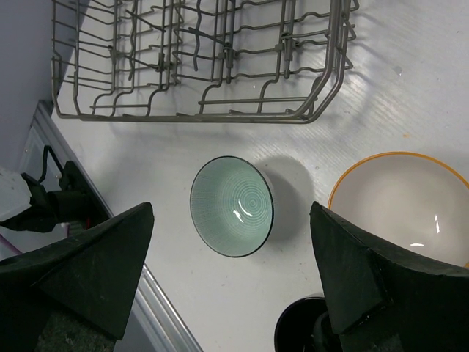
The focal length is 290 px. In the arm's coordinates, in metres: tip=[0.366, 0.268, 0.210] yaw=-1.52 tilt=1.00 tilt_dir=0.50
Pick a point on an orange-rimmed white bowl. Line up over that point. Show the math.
Orange-rimmed white bowl: at (404, 197)
Spot straight below the gripper: (337, 189)
Offset right in the picture ≈ 0.065 m
Offset up in the picture ≈ -0.005 m
Picture right, in the arm's axes = (cos(yaw), sin(yaw)) = (cos(-1.52), sin(-1.52)) = (0.051, -0.999)
Picture up, in the arm's axes = (-sin(yaw), cos(yaw)) = (0.999, 0.051)
Move = offset right × picture right + offset up × picture up = 0.065 × (0.051, -0.999) + (-0.005) × (0.999, 0.051) = (-0.002, -0.065) m
Target = tip + move = (0.366, 0.268) + (-0.002, -0.065) = (0.364, 0.203) m
Length of the move = √((-0.002)² + (-0.065)²) = 0.065 m
Lined up to begin with (within 0.02 m)? 0.065 ≥ 0.02, so no
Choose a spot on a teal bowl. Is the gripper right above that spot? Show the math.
Teal bowl: at (231, 203)
Spot straight below the gripper: (337, 189)
Offset right in the picture ≈ -0.126 m
Offset up in the picture ≈ -0.022 m
Picture right, in the arm's axes = (cos(yaw), sin(yaw)) = (cos(-1.52), sin(-1.52)) = (0.051, -0.999)
Picture up, in the arm's axes = (-sin(yaw), cos(yaw)) = (0.999, 0.051)
Move = offset right × picture right + offset up × picture up = -0.126 × (0.051, -0.999) + (-0.022) × (0.999, 0.051) = (-0.028, 0.125) m
Target = tip + move = (0.366, 0.268) + (-0.028, 0.125) = (0.338, 0.393) m
Length of the move = √((-0.028)² + 0.125²) = 0.128 m
Lined up (within 0.02 m)? 0.128 ≥ 0.02, so no
